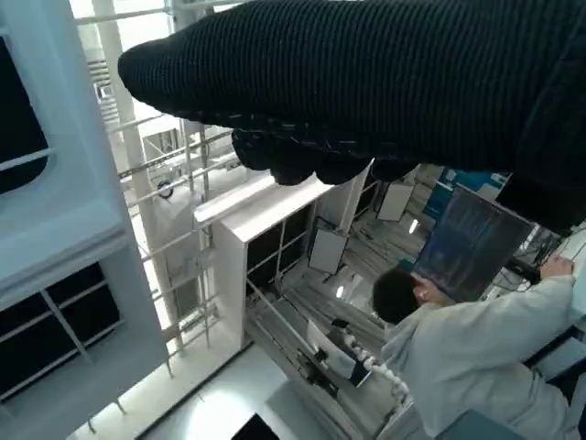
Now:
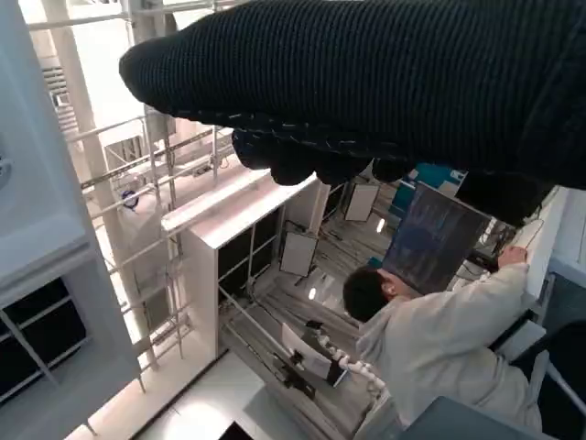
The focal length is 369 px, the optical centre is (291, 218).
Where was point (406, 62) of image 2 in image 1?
on the gripper
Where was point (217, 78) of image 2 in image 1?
on the gripper
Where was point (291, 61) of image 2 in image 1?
on the gripper
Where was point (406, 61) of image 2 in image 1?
on the gripper
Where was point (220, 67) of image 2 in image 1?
on the gripper
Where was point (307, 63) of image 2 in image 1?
on the gripper
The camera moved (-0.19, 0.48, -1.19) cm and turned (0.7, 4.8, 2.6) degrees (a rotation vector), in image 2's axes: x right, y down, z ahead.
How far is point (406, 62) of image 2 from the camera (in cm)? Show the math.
Match in image 1: it moves with the camera, so can't triangulate
Depth by eye ≈ 5.9 cm
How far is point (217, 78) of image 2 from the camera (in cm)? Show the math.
Match in image 1: it moves with the camera, so can't triangulate
Depth by eye ≈ 7.6 cm
